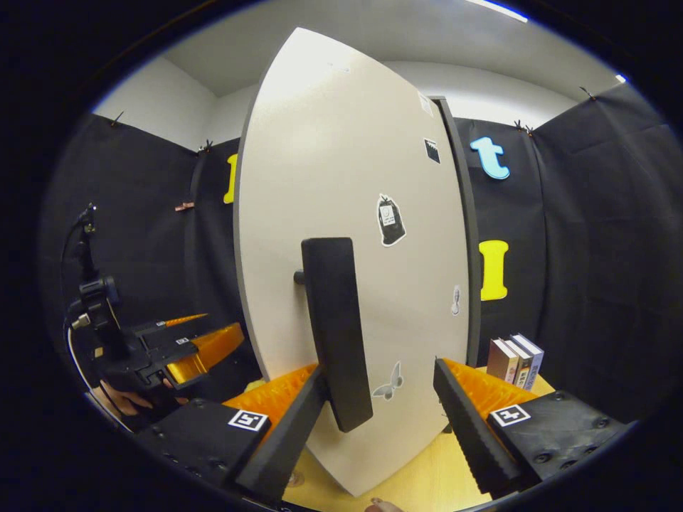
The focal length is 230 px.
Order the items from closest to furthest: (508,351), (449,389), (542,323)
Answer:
1. (449,389)
2. (508,351)
3. (542,323)

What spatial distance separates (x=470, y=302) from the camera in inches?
12.89

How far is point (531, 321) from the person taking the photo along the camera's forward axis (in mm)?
741

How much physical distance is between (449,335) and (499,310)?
0.757 meters

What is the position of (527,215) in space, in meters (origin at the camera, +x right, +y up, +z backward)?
(0.825, 0.217, -0.761)

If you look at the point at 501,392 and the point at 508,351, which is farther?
the point at 508,351

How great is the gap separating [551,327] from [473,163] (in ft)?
3.086

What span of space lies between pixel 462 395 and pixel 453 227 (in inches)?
10.67

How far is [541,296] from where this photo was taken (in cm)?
73.4

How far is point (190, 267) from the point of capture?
95.5cm

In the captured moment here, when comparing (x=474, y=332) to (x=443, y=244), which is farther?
(x=474, y=332)

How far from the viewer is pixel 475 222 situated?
0.327 m

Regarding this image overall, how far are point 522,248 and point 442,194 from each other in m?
0.809

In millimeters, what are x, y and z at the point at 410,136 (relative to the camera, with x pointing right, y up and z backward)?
(80, 170, -239)

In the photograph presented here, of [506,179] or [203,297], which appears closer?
[506,179]

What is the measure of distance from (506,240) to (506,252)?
2.37 inches

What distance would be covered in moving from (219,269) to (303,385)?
1023 mm

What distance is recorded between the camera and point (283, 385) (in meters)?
0.106

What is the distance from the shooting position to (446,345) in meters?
0.262

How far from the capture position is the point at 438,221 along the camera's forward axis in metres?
0.262

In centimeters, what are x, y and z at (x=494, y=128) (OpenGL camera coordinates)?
(76.0, 77.7, -81.3)

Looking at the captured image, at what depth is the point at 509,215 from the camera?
784mm

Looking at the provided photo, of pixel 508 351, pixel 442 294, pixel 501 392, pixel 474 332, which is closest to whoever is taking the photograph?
pixel 501 392
